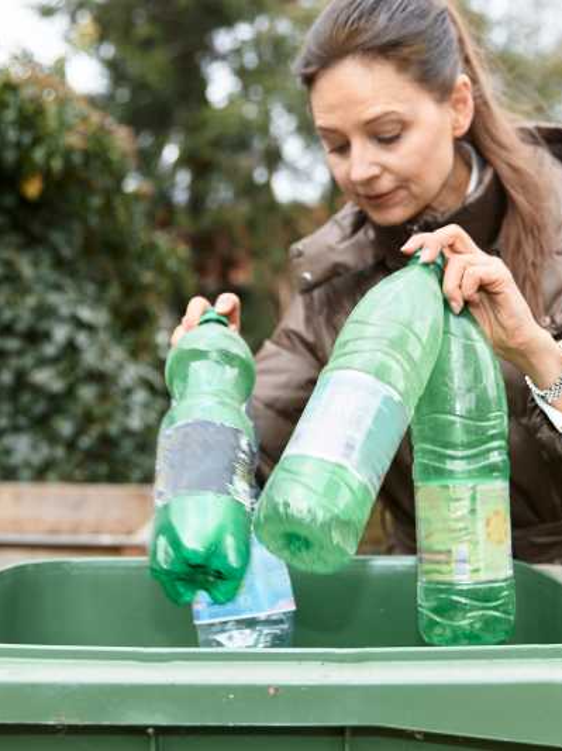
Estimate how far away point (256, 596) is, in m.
1.530
